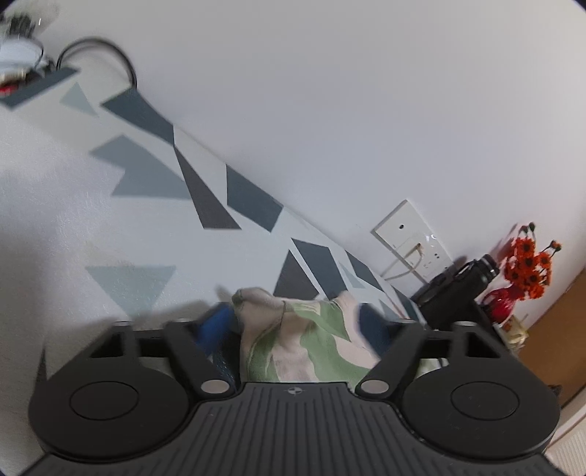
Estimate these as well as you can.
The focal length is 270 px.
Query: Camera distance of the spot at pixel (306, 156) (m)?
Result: 0.408 metres
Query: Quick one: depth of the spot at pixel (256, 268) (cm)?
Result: 24.6 centimetres
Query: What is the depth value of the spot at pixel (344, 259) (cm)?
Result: 47.6 centimetres
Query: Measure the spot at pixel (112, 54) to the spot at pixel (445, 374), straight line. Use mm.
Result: 446 millimetres
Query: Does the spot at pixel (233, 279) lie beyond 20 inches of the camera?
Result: No
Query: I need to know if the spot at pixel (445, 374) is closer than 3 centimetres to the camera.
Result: No
